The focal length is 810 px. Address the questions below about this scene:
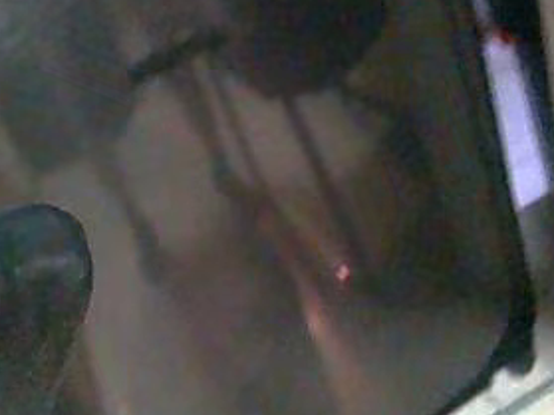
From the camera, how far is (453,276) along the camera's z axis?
3.044 feet

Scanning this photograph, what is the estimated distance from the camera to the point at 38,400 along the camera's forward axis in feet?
0.290

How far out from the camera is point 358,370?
3.009ft

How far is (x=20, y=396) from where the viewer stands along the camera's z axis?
0.269 ft

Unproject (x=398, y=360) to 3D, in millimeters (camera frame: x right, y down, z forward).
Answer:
(140, 177, 940)

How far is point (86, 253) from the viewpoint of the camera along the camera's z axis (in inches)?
4.02

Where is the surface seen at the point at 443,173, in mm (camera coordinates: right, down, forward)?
(177, -35, 855)

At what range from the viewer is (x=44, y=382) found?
0.091m

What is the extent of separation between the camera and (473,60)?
828 millimetres

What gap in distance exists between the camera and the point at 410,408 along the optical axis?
0.983 meters

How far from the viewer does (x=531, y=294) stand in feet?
3.333
